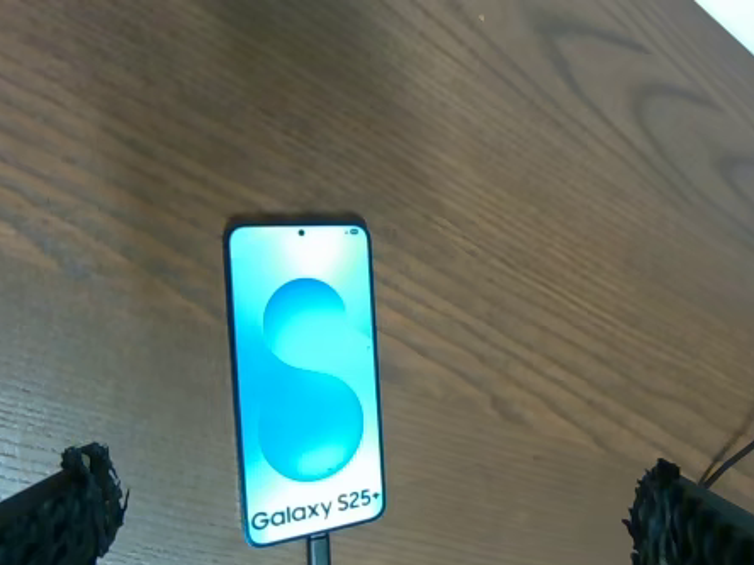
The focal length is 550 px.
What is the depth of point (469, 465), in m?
0.328
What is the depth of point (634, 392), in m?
0.389
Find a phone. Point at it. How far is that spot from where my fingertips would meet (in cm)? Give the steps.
Where the fingertips would meet: at (369, 501), depth ≈ 9.5 cm
Phone: at (299, 272), depth ≈ 27.3 cm
Forward = object depth - fingertip depth = 27.3 - 9.5 = 17.8 cm
Right of the fingertips ≈ -3.6 cm
Down from the fingertips ≈ -5.0 cm
Straight-line distance = sqrt(forward^2 + right^2 + down^2) = sqrt(17.8^2 + (-3.6)^2 + (-5.0)^2) = 18.8 cm
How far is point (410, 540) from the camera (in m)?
0.310
